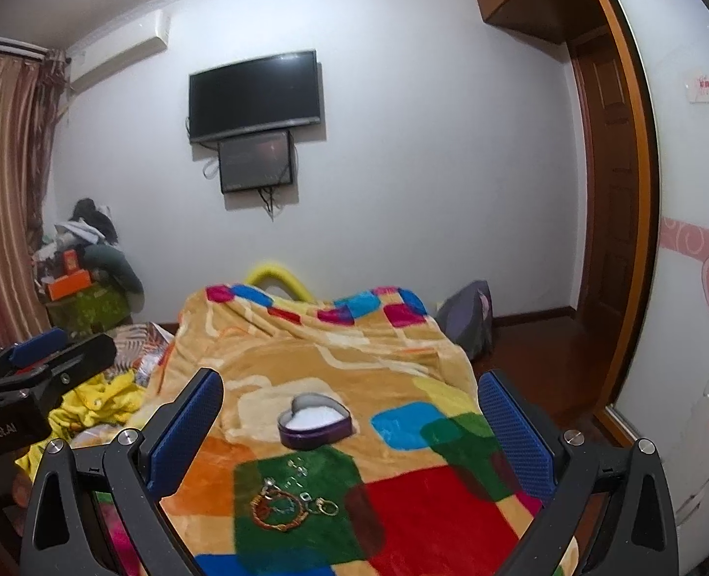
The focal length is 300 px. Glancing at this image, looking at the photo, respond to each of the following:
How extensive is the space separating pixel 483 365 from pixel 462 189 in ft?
3.209

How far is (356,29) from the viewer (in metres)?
1.252

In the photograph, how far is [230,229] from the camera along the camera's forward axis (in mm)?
1567

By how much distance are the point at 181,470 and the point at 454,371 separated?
66.0 centimetres

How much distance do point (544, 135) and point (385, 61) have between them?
1.095 m

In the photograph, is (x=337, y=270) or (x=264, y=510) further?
(x=337, y=270)

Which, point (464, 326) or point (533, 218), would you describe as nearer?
point (464, 326)

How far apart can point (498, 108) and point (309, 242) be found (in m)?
1.396

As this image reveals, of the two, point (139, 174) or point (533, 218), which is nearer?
point (139, 174)

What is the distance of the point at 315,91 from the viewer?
1.308m

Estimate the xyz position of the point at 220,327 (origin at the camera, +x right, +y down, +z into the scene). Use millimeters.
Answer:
(-376, 110, 790)

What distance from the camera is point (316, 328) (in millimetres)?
897

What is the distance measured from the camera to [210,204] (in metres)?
1.515

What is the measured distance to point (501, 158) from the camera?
152.9 cm

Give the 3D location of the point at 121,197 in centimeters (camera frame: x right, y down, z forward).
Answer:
(-146.9, -57.0, 143.3)

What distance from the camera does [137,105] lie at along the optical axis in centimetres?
126.3

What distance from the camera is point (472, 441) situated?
1.169 feet
